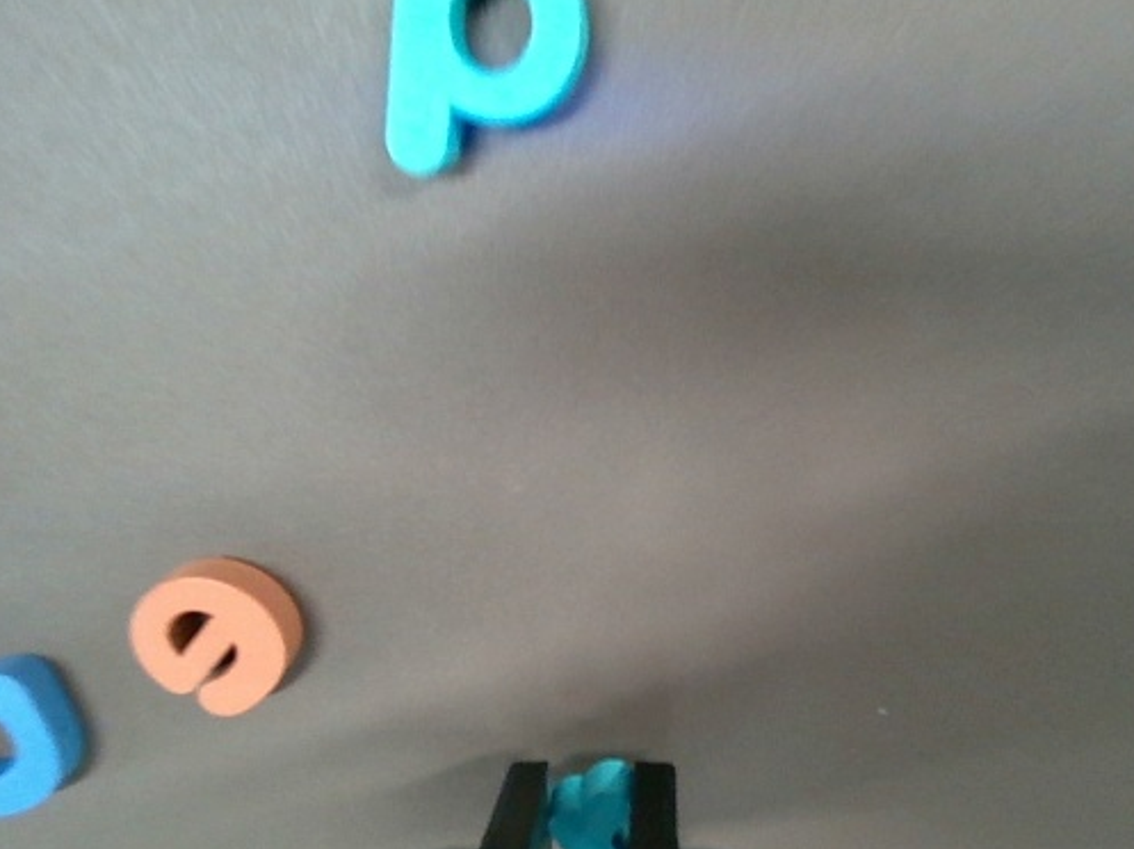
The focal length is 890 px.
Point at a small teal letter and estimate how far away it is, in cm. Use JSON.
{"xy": [443, 87], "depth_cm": 11.6}
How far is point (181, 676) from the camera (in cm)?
14.8
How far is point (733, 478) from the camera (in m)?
0.14
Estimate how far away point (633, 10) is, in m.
0.12
